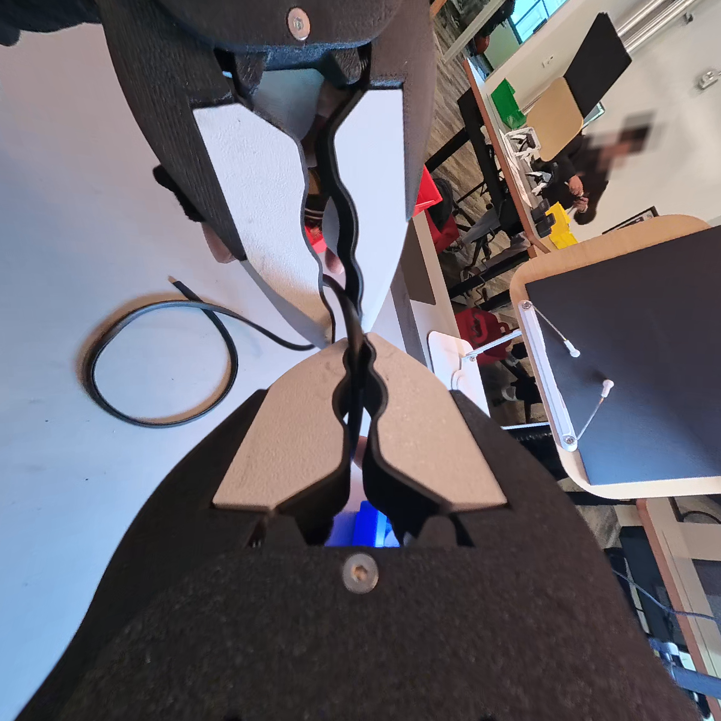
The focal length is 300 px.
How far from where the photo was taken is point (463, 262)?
2.718 m

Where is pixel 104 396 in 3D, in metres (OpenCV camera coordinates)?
(-0.183, 0.026, 0.217)

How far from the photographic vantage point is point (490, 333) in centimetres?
205.9

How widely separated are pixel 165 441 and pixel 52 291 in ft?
0.433

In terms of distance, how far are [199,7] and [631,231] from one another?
1.774ft

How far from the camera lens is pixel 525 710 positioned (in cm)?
3.7

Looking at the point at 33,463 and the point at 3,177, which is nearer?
the point at 33,463

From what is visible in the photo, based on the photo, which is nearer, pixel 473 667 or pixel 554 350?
pixel 473 667

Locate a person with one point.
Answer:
(577, 175)

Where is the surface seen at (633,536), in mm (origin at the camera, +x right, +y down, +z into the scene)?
(1172, 756, 1298)

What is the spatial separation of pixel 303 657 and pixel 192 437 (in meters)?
0.243

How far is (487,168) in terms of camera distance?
1736mm

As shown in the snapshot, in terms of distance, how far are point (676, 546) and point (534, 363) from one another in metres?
1.760

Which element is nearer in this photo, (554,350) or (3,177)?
(3,177)

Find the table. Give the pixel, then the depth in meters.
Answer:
(78,195), 0.243 meters

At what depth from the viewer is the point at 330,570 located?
50mm

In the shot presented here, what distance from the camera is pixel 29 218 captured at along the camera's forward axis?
0.218 meters

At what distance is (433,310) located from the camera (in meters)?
0.585

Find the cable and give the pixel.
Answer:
[350, 312]

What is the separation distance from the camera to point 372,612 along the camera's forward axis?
4.5 centimetres
